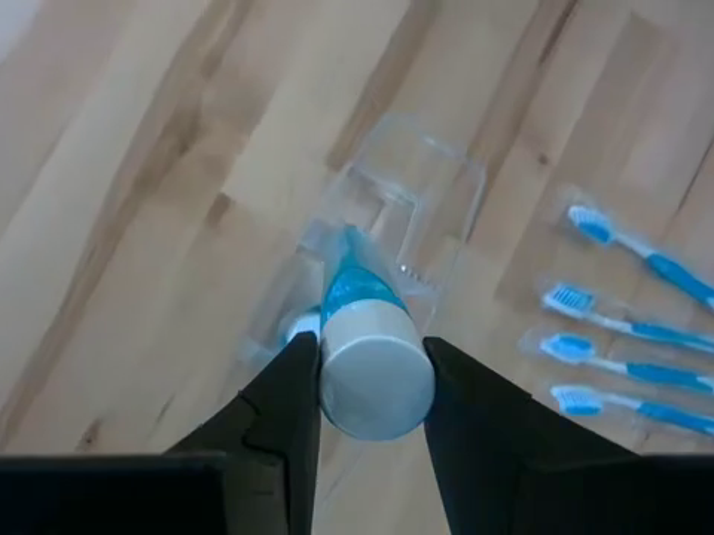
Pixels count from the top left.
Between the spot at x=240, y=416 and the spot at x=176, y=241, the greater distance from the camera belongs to the spot at x=176, y=241.
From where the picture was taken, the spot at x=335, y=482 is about thirty centimetres away.
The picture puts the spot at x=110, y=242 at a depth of twenty-seven centimetres.
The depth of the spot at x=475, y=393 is eight centimetres.
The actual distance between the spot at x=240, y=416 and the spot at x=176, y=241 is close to twenty-three centimetres.
